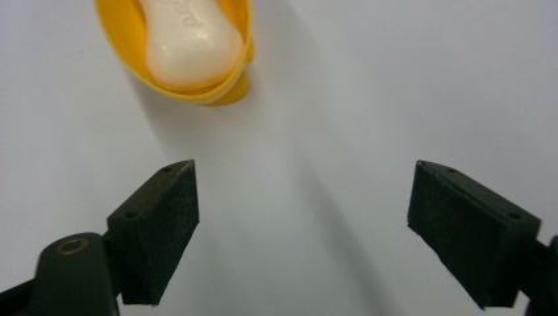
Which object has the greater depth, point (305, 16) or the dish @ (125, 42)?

Point (305, 16)

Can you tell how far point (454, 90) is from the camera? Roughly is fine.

19 centimeters

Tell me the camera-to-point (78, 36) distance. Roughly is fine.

20 centimeters

